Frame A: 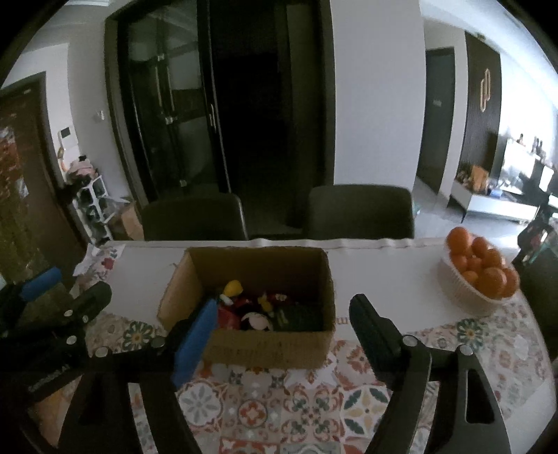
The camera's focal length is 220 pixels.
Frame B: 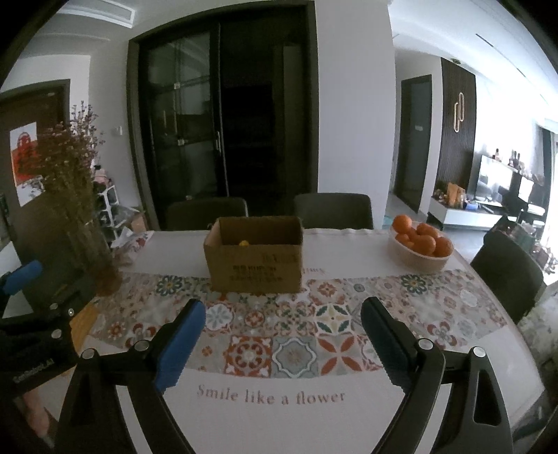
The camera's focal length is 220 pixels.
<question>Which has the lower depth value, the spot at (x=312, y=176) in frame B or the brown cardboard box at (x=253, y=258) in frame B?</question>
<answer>the brown cardboard box at (x=253, y=258) in frame B</answer>
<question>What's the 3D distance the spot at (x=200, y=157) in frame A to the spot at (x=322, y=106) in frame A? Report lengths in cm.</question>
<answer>~90 cm</answer>
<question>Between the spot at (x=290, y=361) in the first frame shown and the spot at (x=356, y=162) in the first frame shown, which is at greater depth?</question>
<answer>The spot at (x=356, y=162) in the first frame shown is the farther one.</answer>
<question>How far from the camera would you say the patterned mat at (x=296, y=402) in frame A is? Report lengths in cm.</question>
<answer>27 cm or so.</answer>
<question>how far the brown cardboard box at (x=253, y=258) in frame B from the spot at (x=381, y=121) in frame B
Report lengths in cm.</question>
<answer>~145 cm</answer>
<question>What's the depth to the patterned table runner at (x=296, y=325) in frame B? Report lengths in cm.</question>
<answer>The patterned table runner at (x=296, y=325) in frame B sits about 46 cm away.</answer>
